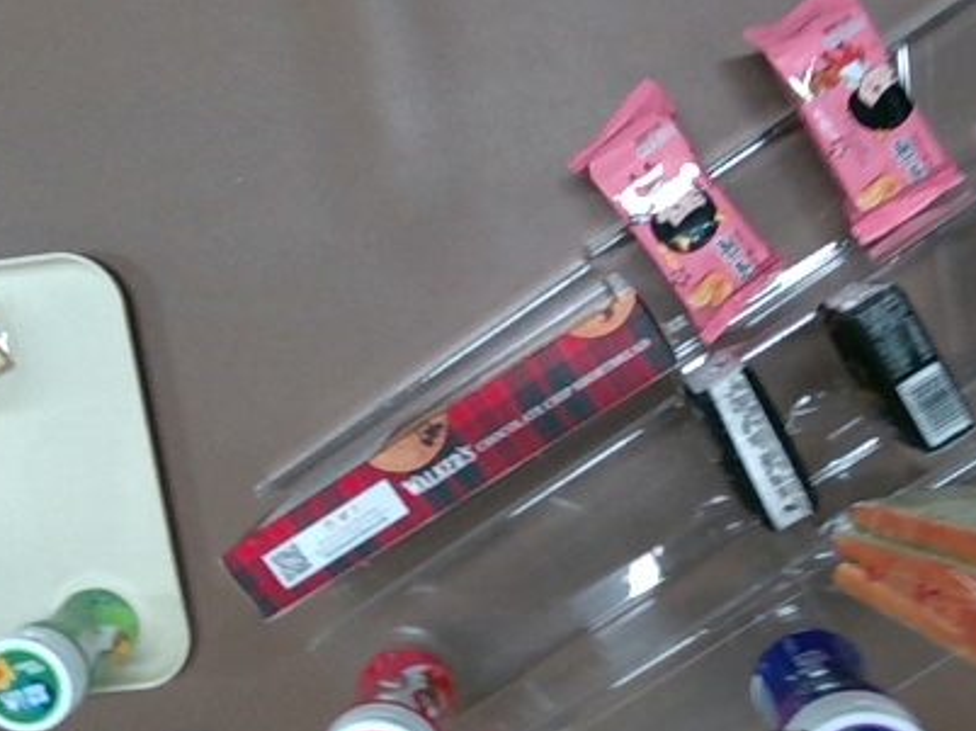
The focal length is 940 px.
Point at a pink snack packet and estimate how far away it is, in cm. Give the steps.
Location: (702, 244)
Endpoints: (610, 120), (747, 299)
Size in the image = √((747 − 610)² + (299 − 120)²) = 225 px
Real size ≈ 11.4 cm
Distance from the camera = focal length × real size ÷ size in the image = 940 × 11.4 ÷ 225 = 47.6 cm
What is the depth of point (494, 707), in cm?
51.3
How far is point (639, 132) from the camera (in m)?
0.460
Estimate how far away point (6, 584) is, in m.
0.570
